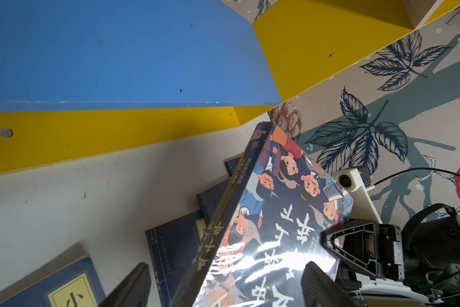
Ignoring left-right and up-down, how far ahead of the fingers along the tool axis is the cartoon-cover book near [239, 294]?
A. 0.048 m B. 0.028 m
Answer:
A
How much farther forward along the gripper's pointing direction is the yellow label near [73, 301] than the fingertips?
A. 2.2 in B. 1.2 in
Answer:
A
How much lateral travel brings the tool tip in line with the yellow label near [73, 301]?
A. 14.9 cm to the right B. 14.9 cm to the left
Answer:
B
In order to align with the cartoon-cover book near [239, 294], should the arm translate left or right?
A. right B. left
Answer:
A
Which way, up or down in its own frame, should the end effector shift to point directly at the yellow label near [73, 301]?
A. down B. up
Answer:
A
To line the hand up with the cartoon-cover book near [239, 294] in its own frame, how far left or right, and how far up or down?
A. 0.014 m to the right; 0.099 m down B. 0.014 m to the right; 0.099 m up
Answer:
A
